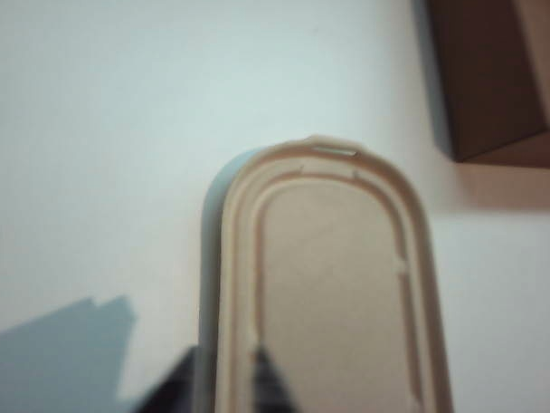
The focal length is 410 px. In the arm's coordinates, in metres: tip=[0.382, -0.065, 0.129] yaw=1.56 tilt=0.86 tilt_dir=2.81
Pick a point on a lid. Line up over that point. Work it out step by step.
Lid: at (327, 285)
Spot straight below the gripper: (168, 340)
Gap right in the picture ~ 0.081 m
Gap up in the picture ~ 0.029 m
Picture right, in the arm's axes = (cos(yaw), sin(yaw)) = (cos(1.56), sin(1.56)) = (0.011, 1.000)
Picture up, in the arm's axes = (-sin(yaw), cos(yaw)) = (-1.000, 0.011)
Move = gap right * picture right + gap up * picture up = 0.081 * (0.011, 1.000) + 0.029 * (-1.000, 0.011) = (-0.028, 0.081) m
New position = tip + move = (0.382, -0.065) + (-0.028, 0.081) = (0.354, 0.016) m
Distance to move = sqrt((-0.028)**2 + 0.081**2) = 0.086 m
Already lined up (within 0.02 m)? 0.086 >= 0.02, so no
